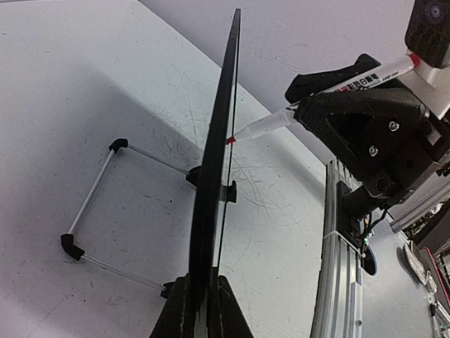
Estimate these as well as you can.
Query: Which way sideways should the marker at 373,76 move so that it sits halfway across the photo horizontally?
Result: left
Query: If the board at 215,164 were slid to the marker at 373,76, which way would it move in the image, down or up?
Result: up
Query: To end up at the marker at 373,76, does the board at 215,164 have to move farther from the camera or closer to it?
Result: farther
